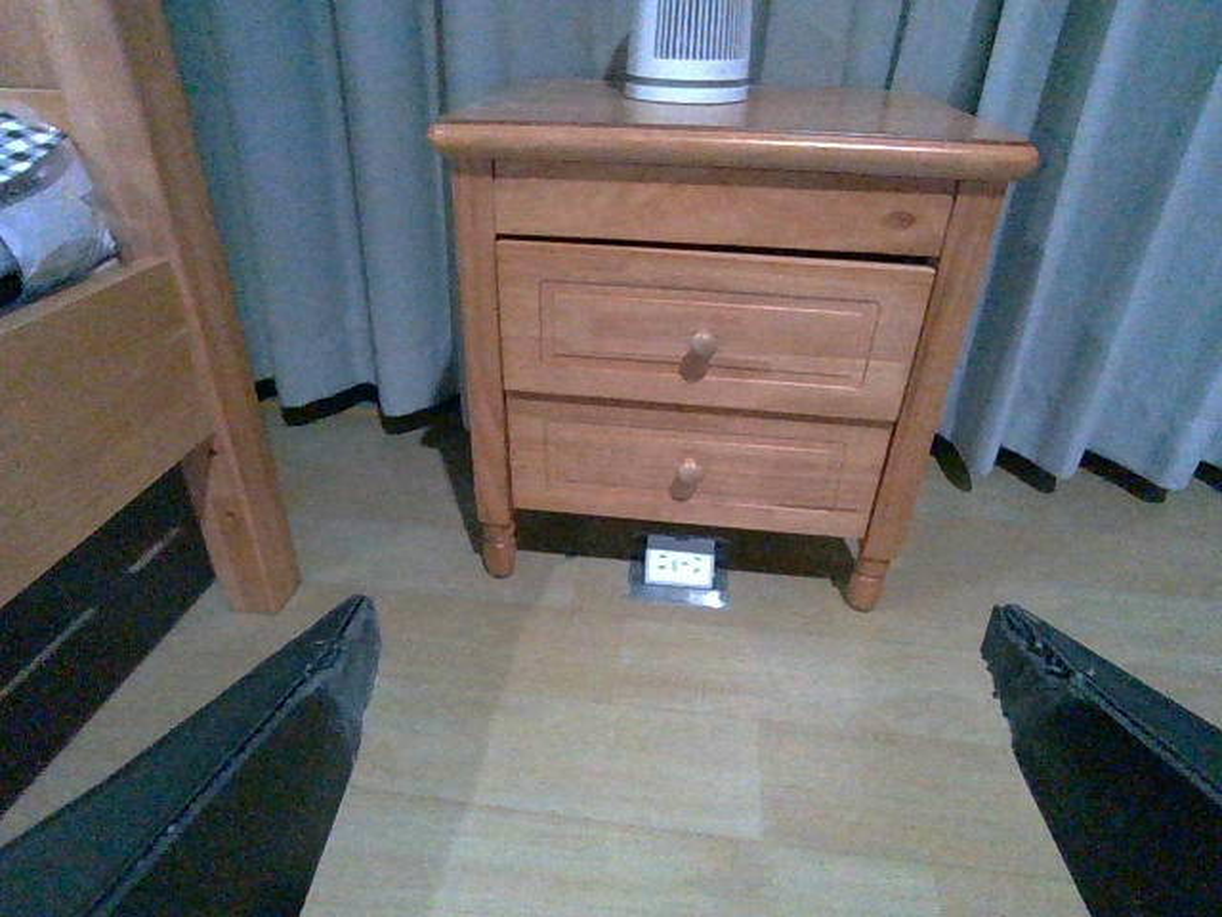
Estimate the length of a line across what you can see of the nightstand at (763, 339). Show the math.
Actual span ≈ 43.3 cm
Edges: (462, 313), (954, 357)
Span in the image = √((954 - 462)² + (357 - 313)²) = 494 px
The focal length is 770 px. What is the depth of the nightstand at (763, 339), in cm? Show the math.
Depth = focal length × actual span / span in the image = 770 × 43.3 / 494 = 67.5 cm
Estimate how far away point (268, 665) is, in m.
0.084
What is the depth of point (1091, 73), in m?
0.772
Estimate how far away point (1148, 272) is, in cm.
87.9
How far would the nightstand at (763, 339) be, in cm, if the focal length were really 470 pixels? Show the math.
Depth = focal length × actual span / span in the image = 470 × 43.3 / 494 = 41.2 cm
